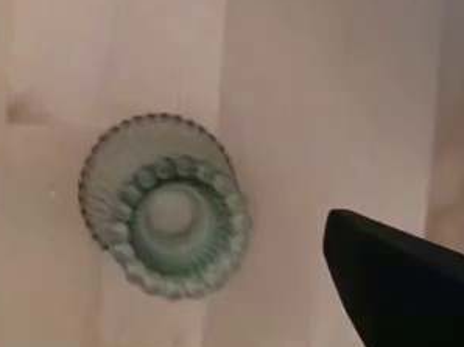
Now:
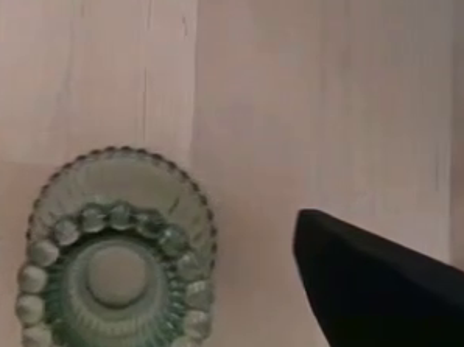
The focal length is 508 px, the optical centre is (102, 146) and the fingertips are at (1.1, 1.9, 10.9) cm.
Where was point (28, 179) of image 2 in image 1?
[81, 140]
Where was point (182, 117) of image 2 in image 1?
[211, 90]
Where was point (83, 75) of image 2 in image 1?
[123, 51]
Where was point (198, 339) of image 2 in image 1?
[235, 263]
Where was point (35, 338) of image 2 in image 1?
[123, 252]
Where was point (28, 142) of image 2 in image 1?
[79, 108]
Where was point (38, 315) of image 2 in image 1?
[125, 236]
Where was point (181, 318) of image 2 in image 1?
[222, 243]
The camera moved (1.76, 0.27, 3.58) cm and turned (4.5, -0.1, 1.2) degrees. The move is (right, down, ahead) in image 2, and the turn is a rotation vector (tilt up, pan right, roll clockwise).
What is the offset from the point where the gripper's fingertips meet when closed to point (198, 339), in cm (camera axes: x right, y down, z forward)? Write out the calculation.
Match in image 1: (235, 263)
Lens distortion: small
Corrected for the turn = (235, 263) rotated by (-4.5, 0.1, -1.2) degrees = (242, 303)
Parallax in x = 242 - 198 = 44 px
Pixels from centre = 242 - 102 = 140 px
Depth = (focal length · move right - pixels from centre · move ahead) / parallax = (508 · 1.76 - 140 · 3.58) / 44 = (894.08 - 501.2) / 44 = 392.88 / 44 = 8.9 cm
Right of the camera = (x - centre x) · depth / focal length = (198 - 102) · 8.9 / 508 = 1.7 cm
Down from the camera = (y - centre y) · depth / focal length = (339 - 146) · 8.9 / 508 = 3.4 cm
Offset = (right, down, depth) - fingertips = (1.7, 3.4, 8.9) - (1.1, 1.9, 10.9) = (0.6, 1.5, -2.0) cm
If I closed now, would that point be between the fingertips? yes
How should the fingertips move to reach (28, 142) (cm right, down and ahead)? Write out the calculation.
Match in image 1: (79, 108)
Lens distortion: small
Corrected for the turn = (79, 108) rotated by (-4.5, 0.1, -1.2) degrees = (80, 148)
Parallax in x = 80 - 28 = 52 px
Pixels from centre = 80 - 102 = -22 px
Depth = (focal length · move right - pixels from centre · move ahead) / parallax = (508 · 1.76 - (-22) · 3.58) / 52 = (894.08 - (-78.76)) / 52 = 972.84 / 52 = 18.7 cm
Right of the camera = (x - centre x) · depth / focal length = (28 - 102) · 18.7 / 508 = -2.7 cm
Down from the camera = (y - centre y) · depth / focal length = (142 - 146) · 18.7 / 508 = -0.1 cm
Offset = (right, down, depth) - fingertips = (-2.7, -0.1, 18.7) - (1.1, 1.9, 10.9) = (-3.8, -2.0, 7.8) cm
If I closed now, would that point be between the fingertips? no
